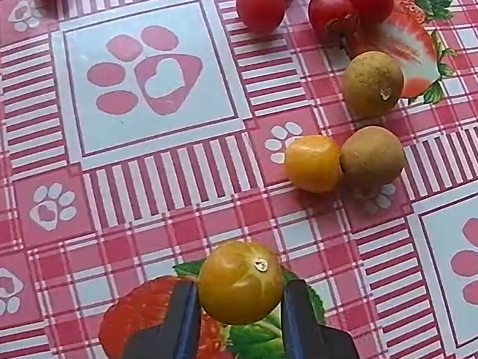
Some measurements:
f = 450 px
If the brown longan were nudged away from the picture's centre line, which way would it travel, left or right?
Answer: right
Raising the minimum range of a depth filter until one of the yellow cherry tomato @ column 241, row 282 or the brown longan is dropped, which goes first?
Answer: the yellow cherry tomato
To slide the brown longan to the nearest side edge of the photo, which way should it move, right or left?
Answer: right
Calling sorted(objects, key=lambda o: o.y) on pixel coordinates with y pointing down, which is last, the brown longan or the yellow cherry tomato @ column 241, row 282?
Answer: the yellow cherry tomato
